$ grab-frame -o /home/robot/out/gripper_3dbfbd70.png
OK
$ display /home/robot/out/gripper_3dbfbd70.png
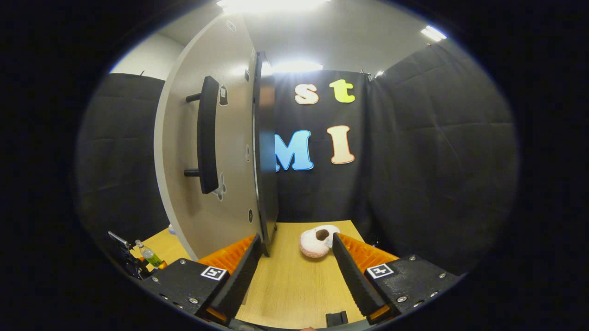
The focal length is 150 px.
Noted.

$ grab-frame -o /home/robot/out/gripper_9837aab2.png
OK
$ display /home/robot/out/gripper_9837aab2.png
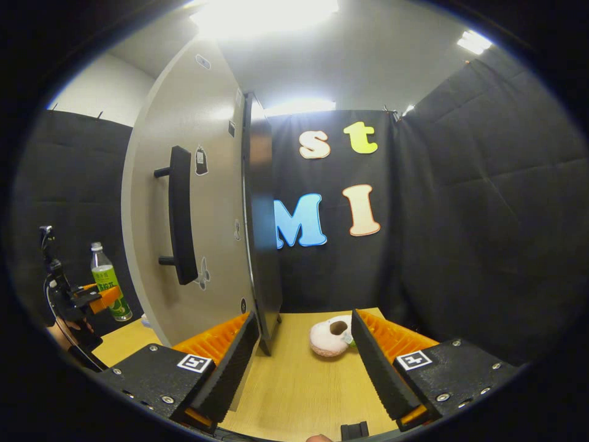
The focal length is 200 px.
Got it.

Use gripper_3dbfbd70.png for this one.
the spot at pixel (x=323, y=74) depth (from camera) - 105.4 cm.
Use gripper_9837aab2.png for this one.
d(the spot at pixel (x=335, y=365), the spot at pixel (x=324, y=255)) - 63.9 cm.
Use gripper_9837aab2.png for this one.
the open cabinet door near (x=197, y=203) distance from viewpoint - 25.6 cm.
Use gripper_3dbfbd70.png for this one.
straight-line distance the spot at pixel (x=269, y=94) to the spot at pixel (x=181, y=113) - 52.8 cm.
